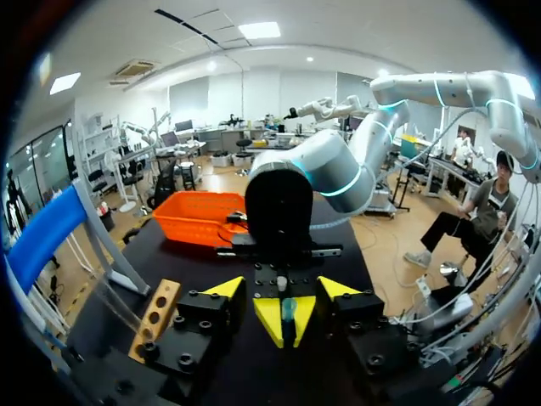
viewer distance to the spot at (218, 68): 3.657 meters
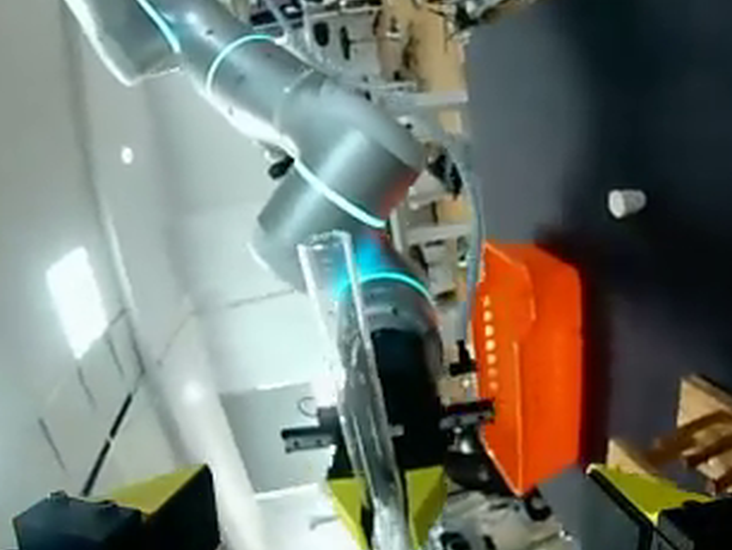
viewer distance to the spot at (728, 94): 0.251 meters
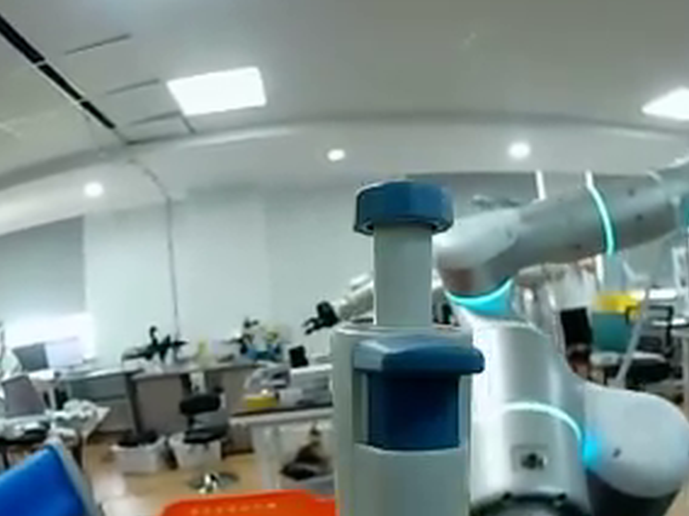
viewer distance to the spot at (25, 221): 4.952 meters
